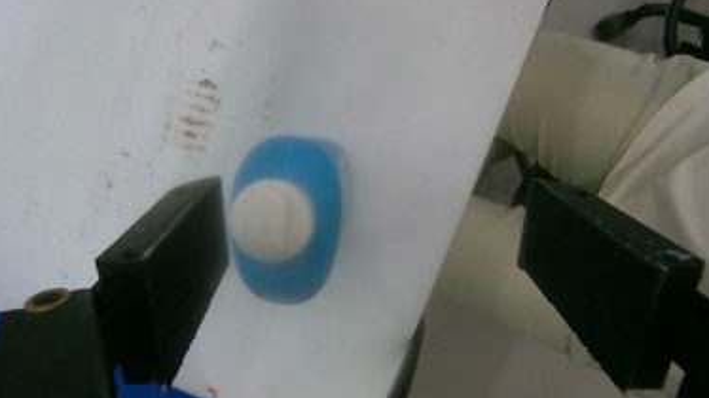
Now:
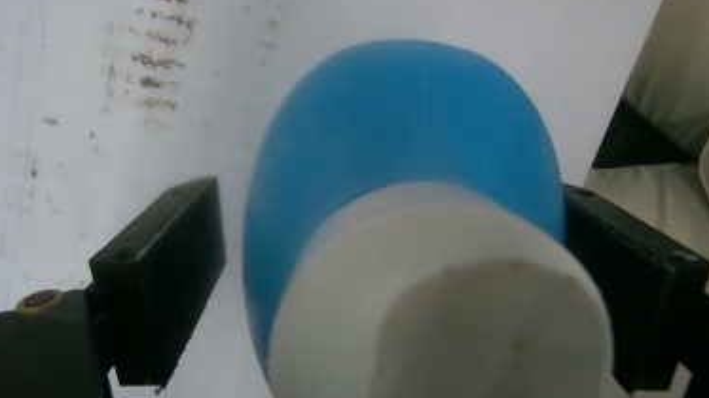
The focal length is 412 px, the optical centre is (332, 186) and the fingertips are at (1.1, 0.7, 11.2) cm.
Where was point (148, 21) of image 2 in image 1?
[193, 98]
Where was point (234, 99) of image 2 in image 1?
[240, 147]
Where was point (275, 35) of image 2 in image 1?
[269, 111]
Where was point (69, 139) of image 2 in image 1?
[135, 166]
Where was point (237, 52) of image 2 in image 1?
[245, 119]
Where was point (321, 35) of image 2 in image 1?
[296, 112]
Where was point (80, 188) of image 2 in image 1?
[137, 197]
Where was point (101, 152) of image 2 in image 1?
[154, 175]
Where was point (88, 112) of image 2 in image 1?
[149, 150]
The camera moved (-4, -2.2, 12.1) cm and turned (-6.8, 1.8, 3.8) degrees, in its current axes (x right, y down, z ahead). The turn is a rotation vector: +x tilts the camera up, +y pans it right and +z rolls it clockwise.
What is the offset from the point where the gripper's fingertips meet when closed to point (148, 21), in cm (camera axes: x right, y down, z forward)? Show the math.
Same point in image 1: (193, 98)
Lens distortion: small
Corrected for the turn = (193, 98) rotated by (6.8, -1.8, -3.8) degrees = (166, 54)
Parallax in y = 54 - 21 = 33 px
Pixels from centre = 54 - 186 = -132 px
Depth = (focal length × move down - pixels from centre × move ahead) / parallax = (412 × (-2.2) - (-132) × 12.1) / 33 = (-906.4 - (-1597.2)) / 33 = 690.8 / 33 = 20.9 cm
Right of the camera = (x - centre x) × depth / focal length = (148 - 332) × 20.9 / 412 = -9.3 cm
Down from the camera = (y - centre y) × depth / focal length = (21 - 186) × 20.9 / 412 = -8.4 cm
From the fingertips = (right, down, depth) - fingertips = (-9.3, -8.4, 20.9) - (1.1, 0.7, 11.2) = (-10.4, -9.1, 9.7) cm
Between the fingers? no
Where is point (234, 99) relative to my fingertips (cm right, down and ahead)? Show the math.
Same point in image 1: (240, 147)
Lens distortion: small, but the shift is too small to rely on once the turn is undone
Depth by eye ≈ 21.5 cm
Right of the camera = (x - centre x) × depth / focal length = (234 - 332) × 21.5 / 412 = -5.1 cm
Down from the camera = (y - centre y) × depth / focal length = (99 - 186) × 21.5 / 412 = -4.5 cm
From the fingertips = (right, down, depth) - fingertips = (-5.1, -4.5, 21.5) - (1.1, 0.7, 11.2) = (-6.2, -5.2, 10.3) cm
Between the fingers? no
